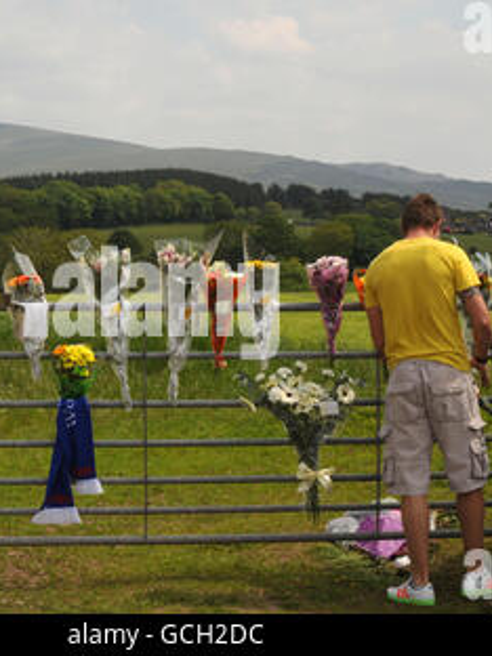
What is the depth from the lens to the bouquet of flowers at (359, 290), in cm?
550.8
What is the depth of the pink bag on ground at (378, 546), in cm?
610.2
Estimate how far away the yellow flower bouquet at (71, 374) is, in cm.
552.0
